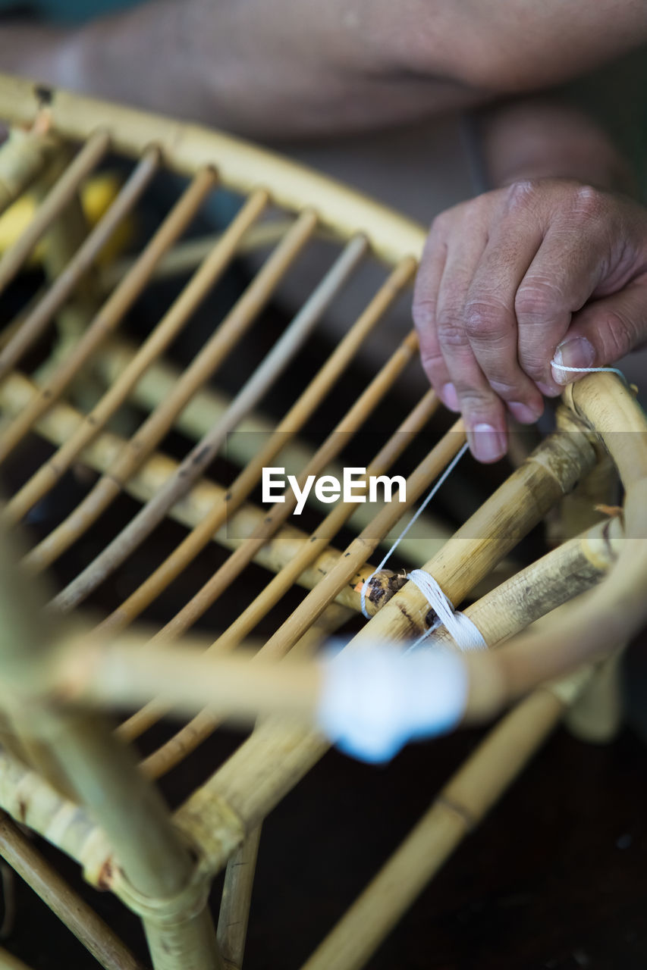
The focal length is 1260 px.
greater camera distance (pixel (516, 668), the white string seen at (408, 527)) ... white string seen at (408, 527)
greater camera distance (the string knot seen at (447, 614), pixel (384, 238)) ... pixel (384, 238)
pixel (311, 41) depth estimate (mm) ... 577
pixel (342, 53) observed depth (mm) ... 569
distance between pixel (384, 238) and the white string seen at (408, 527) (mm) ... 130
